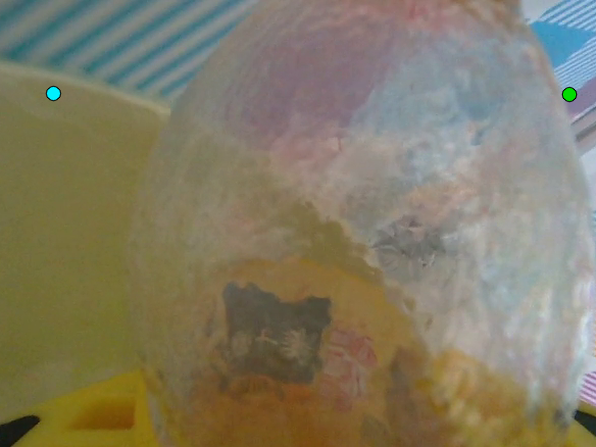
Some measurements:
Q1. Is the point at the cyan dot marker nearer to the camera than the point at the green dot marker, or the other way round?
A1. The point at the cyan dot marker

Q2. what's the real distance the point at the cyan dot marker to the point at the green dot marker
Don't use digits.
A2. Forty centimetres

